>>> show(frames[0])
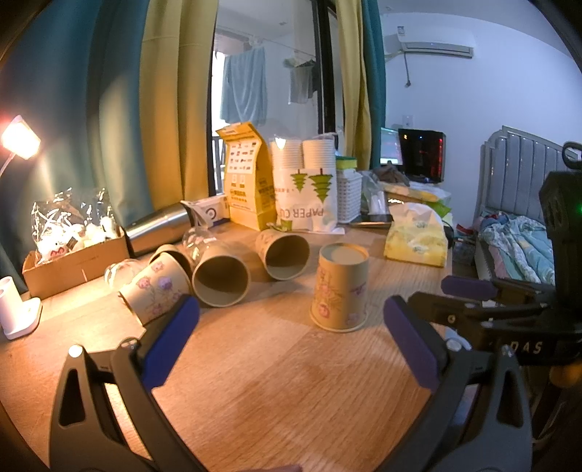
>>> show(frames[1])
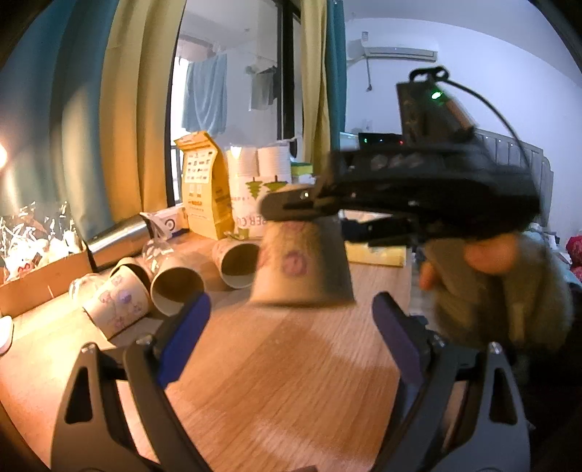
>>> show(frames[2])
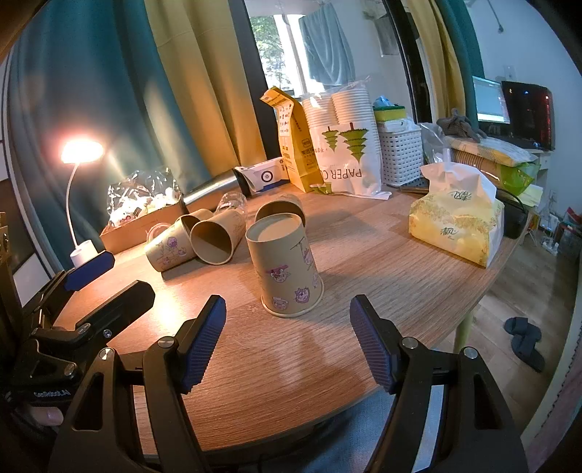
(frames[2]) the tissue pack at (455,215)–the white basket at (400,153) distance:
219 millimetres
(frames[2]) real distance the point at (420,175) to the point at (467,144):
133 millimetres
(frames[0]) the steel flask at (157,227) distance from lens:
420 millimetres
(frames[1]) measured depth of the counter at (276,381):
176 millimetres
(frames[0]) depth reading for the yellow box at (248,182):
505 millimetres
